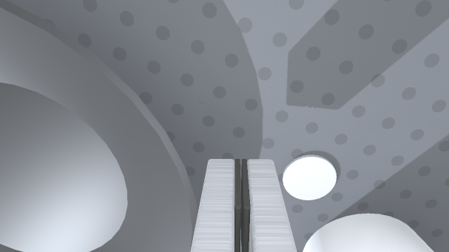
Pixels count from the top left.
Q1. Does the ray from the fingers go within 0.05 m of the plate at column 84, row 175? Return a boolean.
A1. False

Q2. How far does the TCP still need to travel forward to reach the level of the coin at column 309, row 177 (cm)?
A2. 2.4

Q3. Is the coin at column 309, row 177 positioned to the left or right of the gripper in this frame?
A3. right

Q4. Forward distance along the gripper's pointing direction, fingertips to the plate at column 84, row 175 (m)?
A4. 0.028

